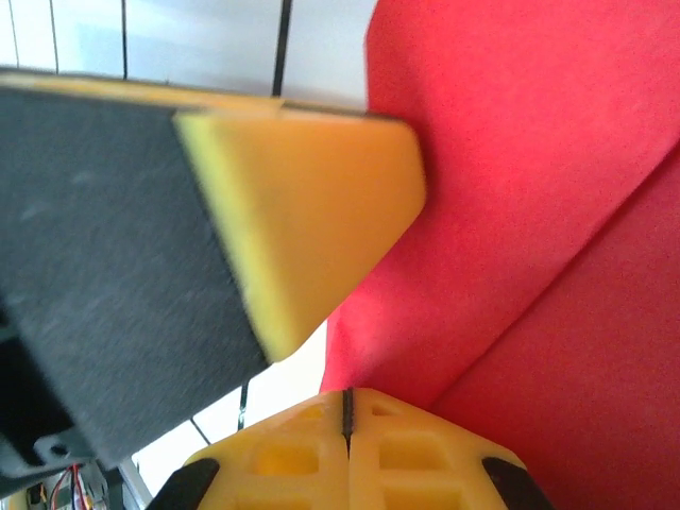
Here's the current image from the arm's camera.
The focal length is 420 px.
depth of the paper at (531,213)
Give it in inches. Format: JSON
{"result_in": 2.5}
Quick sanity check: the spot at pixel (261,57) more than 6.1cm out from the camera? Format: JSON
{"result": true}
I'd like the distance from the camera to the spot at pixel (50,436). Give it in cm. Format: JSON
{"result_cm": 6.9}
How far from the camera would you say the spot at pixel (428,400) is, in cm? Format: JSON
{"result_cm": 8.4}
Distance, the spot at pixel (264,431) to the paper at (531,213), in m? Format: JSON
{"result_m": 0.057}
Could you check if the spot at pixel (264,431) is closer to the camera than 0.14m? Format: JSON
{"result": true}
